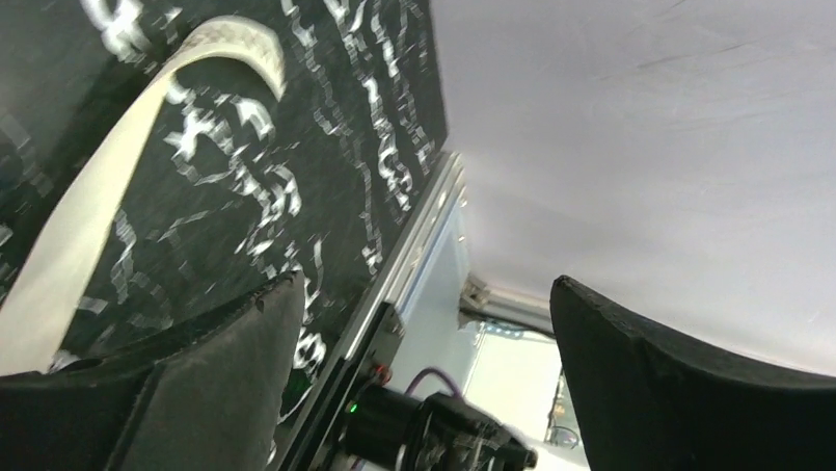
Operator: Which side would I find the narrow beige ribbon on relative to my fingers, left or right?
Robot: Left.
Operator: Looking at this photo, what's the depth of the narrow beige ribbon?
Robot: 146mm.
